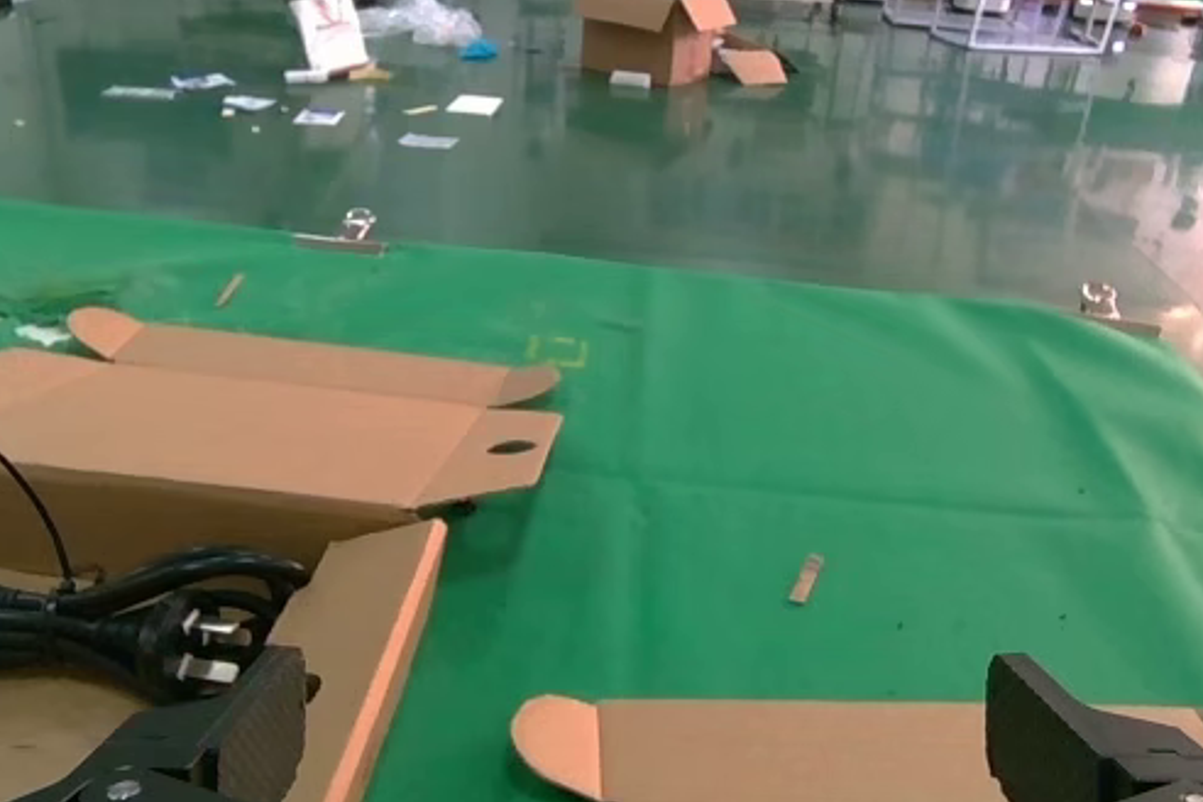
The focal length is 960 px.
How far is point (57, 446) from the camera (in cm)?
42.2
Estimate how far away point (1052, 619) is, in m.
0.43
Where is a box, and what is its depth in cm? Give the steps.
Position in the image: (646, 33)
Endpoints: (585, 29), (711, 42)
Span in the image = √((711 - 585)² + (42 - 29)²) = 127 px
True span ≈ 55.1 cm
Distance = focal length × true span / span in the image = 960 × 55.1 / 127 = 416.5 cm
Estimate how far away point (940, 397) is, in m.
0.60
